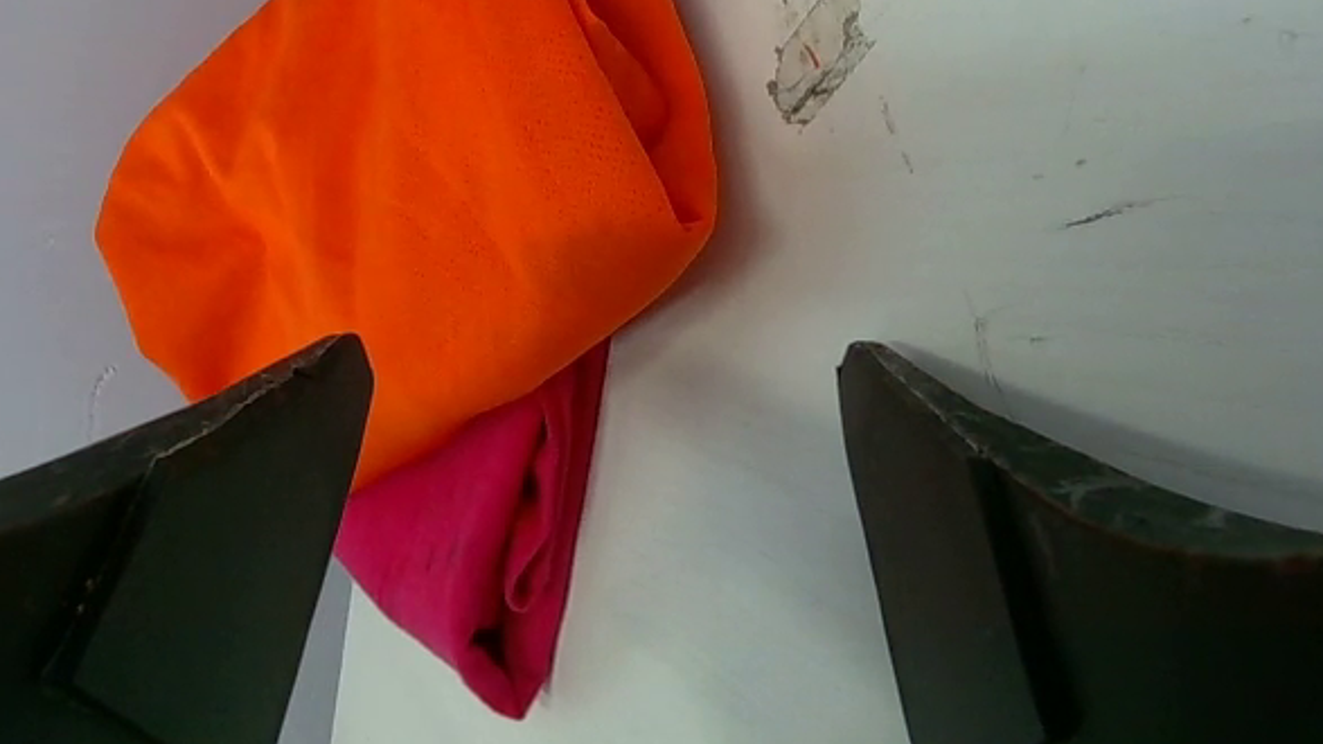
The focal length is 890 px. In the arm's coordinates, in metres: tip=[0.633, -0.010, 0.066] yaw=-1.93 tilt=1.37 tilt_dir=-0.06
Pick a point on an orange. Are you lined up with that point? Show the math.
Orange: pixel (427, 140)
Where the gripper would land if lowered vertically: (785, 384)
Offset right in the picture ≈ -0.057 m
Offset up in the picture ≈ 0.060 m
Picture right, in the arm's axes = (cos(yaw), sin(yaw)) = (cos(-1.93), sin(-1.93)) = (-0.352, -0.936)
Picture up, in the arm's axes = (-sin(yaw), cos(yaw)) = (0.936, -0.352)
Move = offset right · picture right + offset up · picture up = -0.057 · (-0.352, -0.936) + 0.060 · (0.936, -0.352) = (0.076, 0.032) m
Target = tip + move = (0.633, -0.010) + (0.076, 0.032) = (0.709, 0.022) m
Distance to move = √(0.076² + 0.032²) = 0.082 m
Lined up (within 0.02 m)? 0.082 ≥ 0.02, so no
